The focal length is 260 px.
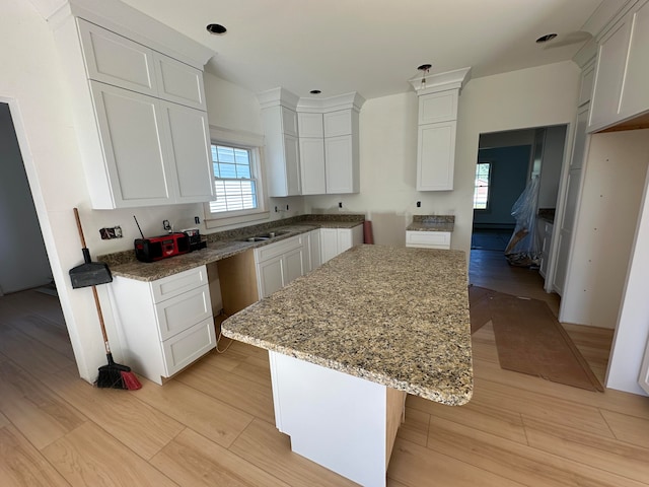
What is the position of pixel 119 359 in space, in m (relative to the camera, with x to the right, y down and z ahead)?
(-1.66, 0.94, 2.13)

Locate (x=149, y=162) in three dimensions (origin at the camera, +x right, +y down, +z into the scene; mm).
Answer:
(-1320, -609, 1988)

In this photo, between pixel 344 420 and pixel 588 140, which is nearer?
pixel 344 420

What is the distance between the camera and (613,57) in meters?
1.95

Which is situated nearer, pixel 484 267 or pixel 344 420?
pixel 344 420

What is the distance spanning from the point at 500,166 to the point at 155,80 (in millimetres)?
9176

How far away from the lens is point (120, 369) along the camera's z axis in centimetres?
192

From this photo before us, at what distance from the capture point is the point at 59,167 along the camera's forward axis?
69.2 inches

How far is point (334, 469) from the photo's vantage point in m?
1.29

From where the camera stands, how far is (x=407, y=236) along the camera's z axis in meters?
3.38

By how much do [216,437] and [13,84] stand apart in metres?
2.42

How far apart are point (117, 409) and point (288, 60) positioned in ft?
10.4

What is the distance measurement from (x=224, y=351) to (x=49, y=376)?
129 centimetres

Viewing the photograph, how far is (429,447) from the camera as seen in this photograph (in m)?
1.44

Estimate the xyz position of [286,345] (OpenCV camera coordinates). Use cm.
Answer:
(-13, 34, 89)

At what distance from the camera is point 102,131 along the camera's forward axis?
1.73 m

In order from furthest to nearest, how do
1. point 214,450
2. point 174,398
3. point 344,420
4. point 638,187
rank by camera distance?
1. point 638,187
2. point 174,398
3. point 214,450
4. point 344,420

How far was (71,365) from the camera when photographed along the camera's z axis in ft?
7.20

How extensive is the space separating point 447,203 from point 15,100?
4105 millimetres

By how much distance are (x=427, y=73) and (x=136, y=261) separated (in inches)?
137

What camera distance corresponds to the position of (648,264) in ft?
5.19

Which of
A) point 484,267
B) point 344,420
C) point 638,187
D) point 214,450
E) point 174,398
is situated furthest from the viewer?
point 484,267

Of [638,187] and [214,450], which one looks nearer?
[214,450]
